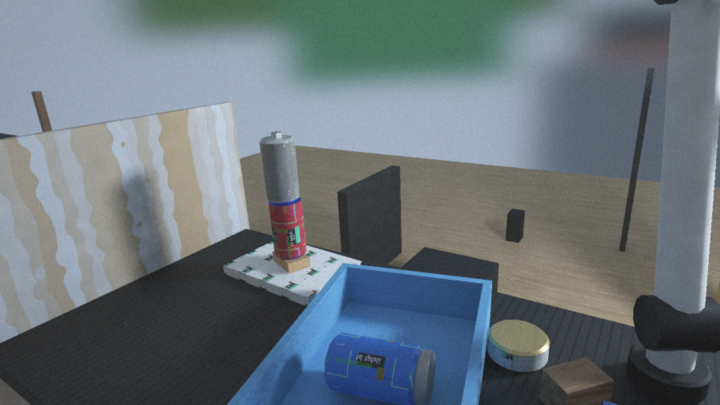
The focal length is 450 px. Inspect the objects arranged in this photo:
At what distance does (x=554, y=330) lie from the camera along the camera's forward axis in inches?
28.14

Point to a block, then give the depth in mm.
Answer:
(575, 384), 540 mm

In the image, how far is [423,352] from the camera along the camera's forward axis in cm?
56.7

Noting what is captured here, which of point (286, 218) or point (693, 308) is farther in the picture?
point (286, 218)

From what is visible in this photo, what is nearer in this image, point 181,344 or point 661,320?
point 661,320

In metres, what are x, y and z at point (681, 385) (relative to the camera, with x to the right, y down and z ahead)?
(0.394, 0.224, 0.549)

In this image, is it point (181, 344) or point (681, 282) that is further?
point (181, 344)

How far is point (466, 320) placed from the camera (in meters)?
0.748

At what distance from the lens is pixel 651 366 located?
0.580m

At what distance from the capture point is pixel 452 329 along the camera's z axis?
0.725 metres

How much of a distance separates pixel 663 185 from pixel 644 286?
2.349 metres

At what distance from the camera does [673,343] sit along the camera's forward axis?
0.543m

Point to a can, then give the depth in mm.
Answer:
[517, 345], 630 mm

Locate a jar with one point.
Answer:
(380,370)

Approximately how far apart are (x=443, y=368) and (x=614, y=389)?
22.3cm

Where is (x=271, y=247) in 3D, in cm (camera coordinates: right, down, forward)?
(-20.2, 10.3, 101.8)

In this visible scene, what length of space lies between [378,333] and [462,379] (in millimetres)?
160

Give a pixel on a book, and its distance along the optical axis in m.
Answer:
(283, 282), 0.865 m

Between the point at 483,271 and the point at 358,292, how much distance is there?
5.506 feet

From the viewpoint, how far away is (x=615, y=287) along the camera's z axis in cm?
250.6

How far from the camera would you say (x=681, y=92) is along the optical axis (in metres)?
0.520
